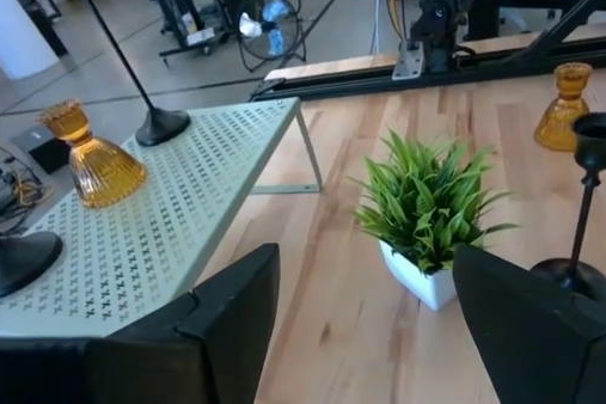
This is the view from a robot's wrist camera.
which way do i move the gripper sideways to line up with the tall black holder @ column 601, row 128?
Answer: right
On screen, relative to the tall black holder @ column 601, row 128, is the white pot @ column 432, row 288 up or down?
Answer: down
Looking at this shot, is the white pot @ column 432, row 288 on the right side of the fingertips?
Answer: Yes.
